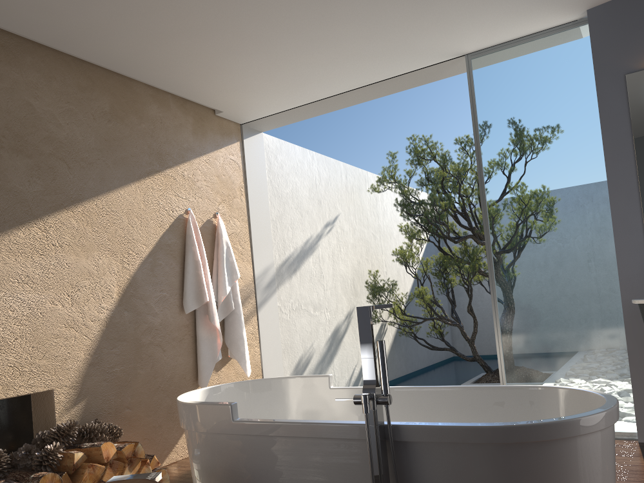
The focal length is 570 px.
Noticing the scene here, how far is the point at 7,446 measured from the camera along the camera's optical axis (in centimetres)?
353

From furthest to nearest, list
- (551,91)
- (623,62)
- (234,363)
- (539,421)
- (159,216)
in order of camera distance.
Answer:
(234,363) → (159,216) → (551,91) → (623,62) → (539,421)

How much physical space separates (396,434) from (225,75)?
3392 mm

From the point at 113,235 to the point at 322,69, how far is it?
2.08 m

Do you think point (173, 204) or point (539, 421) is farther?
point (173, 204)

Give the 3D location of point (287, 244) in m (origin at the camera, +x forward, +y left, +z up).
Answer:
(6.20, 0.37, -0.03)

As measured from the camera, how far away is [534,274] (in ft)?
14.0

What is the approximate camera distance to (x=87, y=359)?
152 inches

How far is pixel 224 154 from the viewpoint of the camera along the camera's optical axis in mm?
5487

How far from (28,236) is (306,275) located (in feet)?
10.8

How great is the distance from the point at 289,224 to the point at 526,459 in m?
4.61

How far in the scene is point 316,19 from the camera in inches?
152

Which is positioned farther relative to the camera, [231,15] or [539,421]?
[231,15]

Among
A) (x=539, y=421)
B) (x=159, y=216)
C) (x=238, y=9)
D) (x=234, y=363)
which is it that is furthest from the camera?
(x=234, y=363)

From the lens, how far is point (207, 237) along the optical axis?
16.7 feet

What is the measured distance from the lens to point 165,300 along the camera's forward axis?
14.9 ft

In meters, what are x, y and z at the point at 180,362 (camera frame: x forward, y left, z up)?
(4.58, 1.15, -0.99)

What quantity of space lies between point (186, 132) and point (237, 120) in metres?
0.73

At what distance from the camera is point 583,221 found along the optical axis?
4.13m

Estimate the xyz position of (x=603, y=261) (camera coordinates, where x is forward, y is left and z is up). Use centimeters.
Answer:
(405, -200, -14)

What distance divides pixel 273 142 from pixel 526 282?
10.4 ft

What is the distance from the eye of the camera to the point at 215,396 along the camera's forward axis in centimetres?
318

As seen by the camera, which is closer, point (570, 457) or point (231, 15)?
point (570, 457)
